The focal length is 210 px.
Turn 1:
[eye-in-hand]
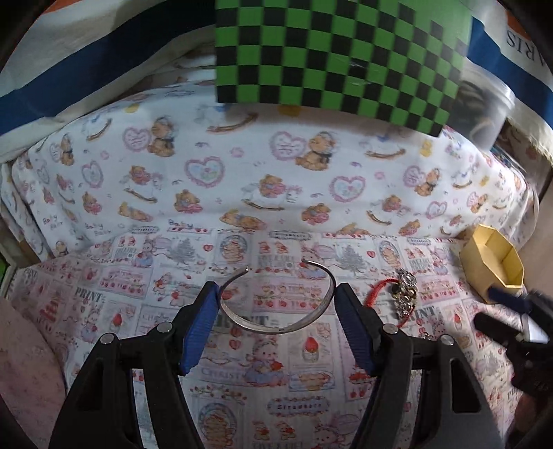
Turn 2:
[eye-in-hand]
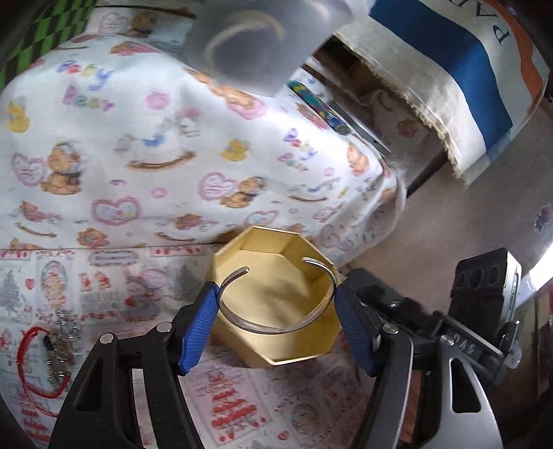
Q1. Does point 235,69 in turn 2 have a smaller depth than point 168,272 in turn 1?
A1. Yes

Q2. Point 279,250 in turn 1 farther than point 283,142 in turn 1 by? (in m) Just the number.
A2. 0.054

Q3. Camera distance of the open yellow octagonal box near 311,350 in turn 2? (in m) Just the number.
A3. 0.163

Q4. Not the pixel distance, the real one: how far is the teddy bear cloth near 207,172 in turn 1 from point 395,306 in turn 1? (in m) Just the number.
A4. 0.217

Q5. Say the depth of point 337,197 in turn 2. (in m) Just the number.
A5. 0.212

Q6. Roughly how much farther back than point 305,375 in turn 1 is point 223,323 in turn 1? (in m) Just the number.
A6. 0.025

